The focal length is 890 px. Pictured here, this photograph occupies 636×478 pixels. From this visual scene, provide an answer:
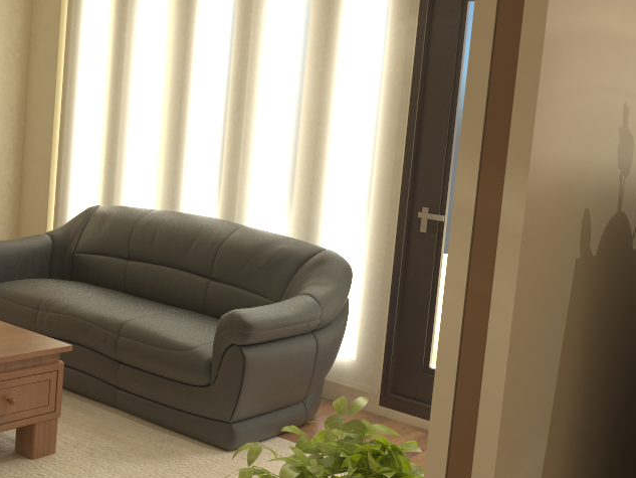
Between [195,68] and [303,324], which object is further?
[195,68]

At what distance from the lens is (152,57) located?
577 cm

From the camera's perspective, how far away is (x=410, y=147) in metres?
4.63

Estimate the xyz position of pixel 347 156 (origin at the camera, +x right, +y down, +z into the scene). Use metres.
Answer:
(0.16, -0.45, 4.86)

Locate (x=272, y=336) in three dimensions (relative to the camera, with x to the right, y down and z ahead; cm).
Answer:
(-21, 45, 412)

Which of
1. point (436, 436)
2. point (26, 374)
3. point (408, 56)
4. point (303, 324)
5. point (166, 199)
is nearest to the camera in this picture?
point (436, 436)

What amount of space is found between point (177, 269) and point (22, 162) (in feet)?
7.30

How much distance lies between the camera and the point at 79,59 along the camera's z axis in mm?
6206

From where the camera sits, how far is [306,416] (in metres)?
4.50

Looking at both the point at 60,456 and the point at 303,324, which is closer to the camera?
the point at 60,456

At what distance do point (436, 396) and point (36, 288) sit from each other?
416cm

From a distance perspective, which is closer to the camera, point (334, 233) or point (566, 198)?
point (566, 198)

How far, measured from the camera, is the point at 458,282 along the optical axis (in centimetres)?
126

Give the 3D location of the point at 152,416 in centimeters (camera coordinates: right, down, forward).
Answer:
(-80, 85, 437)

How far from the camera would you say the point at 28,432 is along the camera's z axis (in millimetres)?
3824

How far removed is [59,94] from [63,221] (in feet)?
3.02

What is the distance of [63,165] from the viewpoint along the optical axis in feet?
20.9

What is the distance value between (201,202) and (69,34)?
1726 mm

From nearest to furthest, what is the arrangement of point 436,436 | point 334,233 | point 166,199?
point 436,436, point 334,233, point 166,199

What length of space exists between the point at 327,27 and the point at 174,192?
152 centimetres

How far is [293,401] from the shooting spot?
4397mm

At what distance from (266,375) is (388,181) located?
49.4 inches

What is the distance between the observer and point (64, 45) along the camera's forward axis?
21.0 ft
